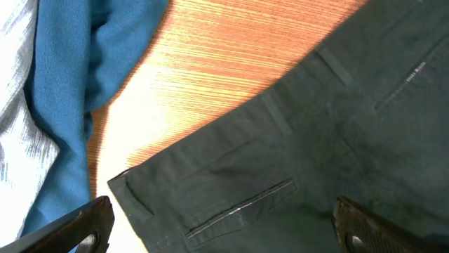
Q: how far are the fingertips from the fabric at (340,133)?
approx. 19.8 cm
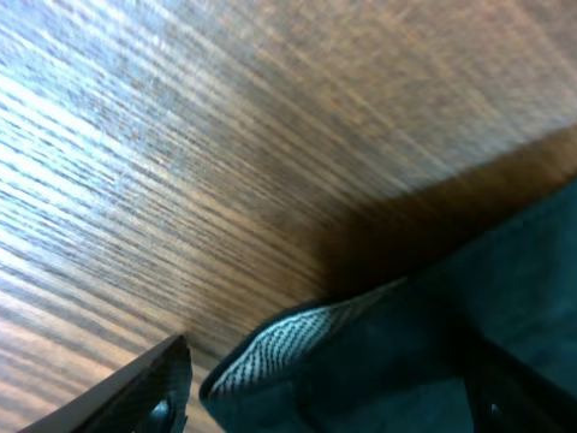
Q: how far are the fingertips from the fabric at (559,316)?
approx. 6.0 cm
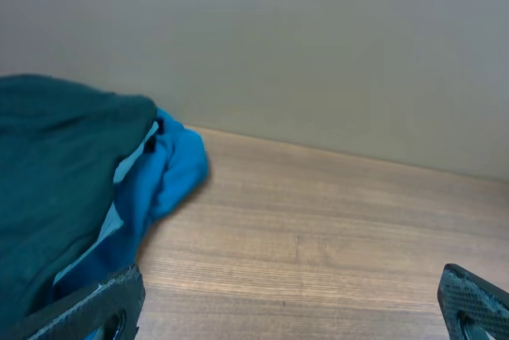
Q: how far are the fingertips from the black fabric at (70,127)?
approx. 38.8 cm
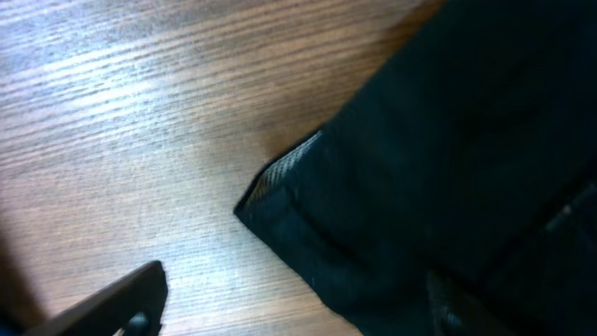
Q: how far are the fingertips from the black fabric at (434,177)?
approx. 7.3 cm
